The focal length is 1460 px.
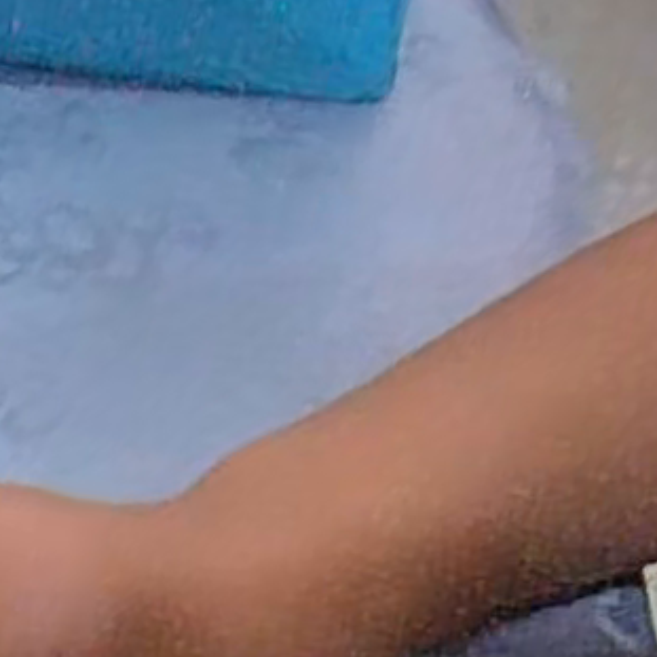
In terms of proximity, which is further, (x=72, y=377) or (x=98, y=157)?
(x=98, y=157)

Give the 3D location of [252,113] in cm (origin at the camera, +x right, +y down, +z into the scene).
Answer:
(-2.5, -6.8, 47.3)

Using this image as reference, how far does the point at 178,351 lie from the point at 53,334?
0.034 metres

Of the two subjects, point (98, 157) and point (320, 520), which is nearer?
point (320, 520)

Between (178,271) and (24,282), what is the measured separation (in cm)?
4.4

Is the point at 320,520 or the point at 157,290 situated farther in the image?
the point at 157,290

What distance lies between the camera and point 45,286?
0.406 metres

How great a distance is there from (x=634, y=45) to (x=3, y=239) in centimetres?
24.9

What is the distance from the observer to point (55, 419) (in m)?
0.367

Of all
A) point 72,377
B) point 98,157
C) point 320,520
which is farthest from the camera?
point 98,157

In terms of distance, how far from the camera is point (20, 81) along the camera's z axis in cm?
47.2

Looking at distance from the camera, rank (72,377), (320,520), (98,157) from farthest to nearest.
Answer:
(98,157)
(72,377)
(320,520)

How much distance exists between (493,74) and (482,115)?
2.6cm

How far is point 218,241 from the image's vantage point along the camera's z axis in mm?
427

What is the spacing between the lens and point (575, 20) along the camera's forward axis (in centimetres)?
54.3

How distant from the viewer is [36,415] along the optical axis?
14.48 inches

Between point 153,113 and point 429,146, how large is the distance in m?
0.090

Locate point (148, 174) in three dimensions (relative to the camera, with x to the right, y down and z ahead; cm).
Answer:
(-5.4, -4.6, 44.4)

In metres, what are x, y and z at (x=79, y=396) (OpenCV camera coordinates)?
(-0.065, 0.017, 0.375)

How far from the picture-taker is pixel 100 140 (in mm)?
455

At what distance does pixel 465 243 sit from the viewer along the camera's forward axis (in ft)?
1.464

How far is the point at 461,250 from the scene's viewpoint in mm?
443
